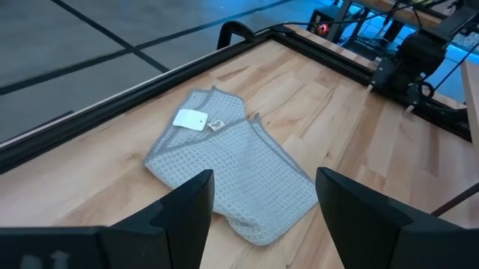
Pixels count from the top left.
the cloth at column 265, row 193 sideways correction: Right by 0.021 m
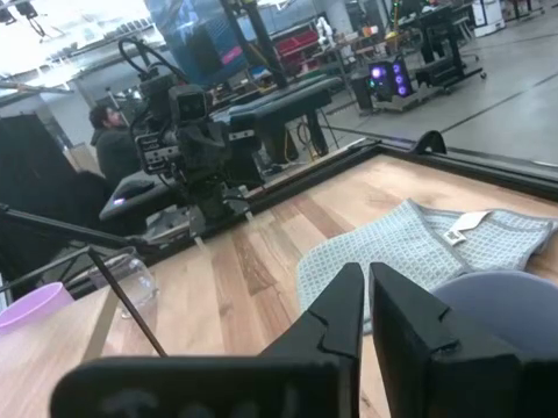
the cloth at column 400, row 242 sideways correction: Right by 0.072 m
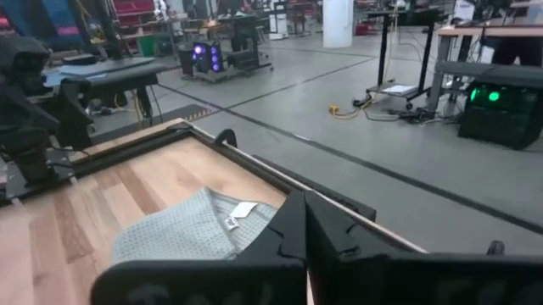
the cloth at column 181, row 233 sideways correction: Left by 0.156 m
